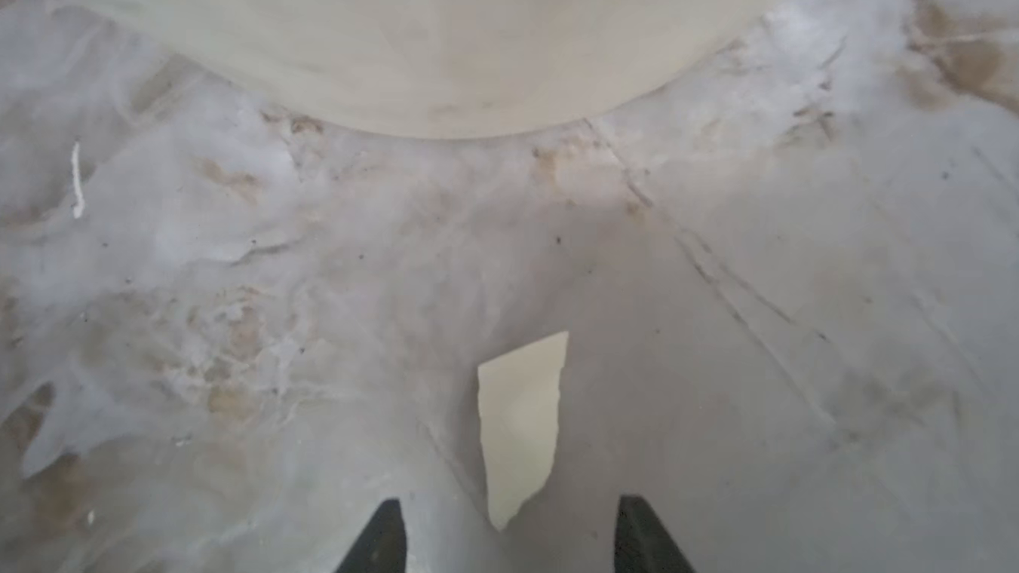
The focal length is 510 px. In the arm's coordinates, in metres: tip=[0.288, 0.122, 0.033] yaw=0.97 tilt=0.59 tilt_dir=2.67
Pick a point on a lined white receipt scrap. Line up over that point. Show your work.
Lined white receipt scrap: pixel (517, 377)
Spot straight below the gripper: (524, 489)
Error right in the picture ~ -0.001 m
Error up in the picture ~ 0.023 m
Picture right, in the arm's axes = (cos(yaw), sin(yaw)) = (cos(0.97), sin(0.97)) = (0.565, 0.825)
Picture up, in the arm's axes = (-sin(yaw), cos(yaw)) = (-0.825, 0.565)
Move = error right * picture right + error up * picture up = -0.001 * (0.565, 0.825) + 0.023 * (-0.825, 0.565) = (-0.020, 0.012) m
New position = tip + move = (0.288, 0.122) + (-0.020, 0.012) = (0.268, 0.134) m
Length of the move = sqrt((-0.020)**2 + 0.012**2) = 0.023 m
Lined up to begin with (within 0.02 m)? 0.023 >= 0.02, so no
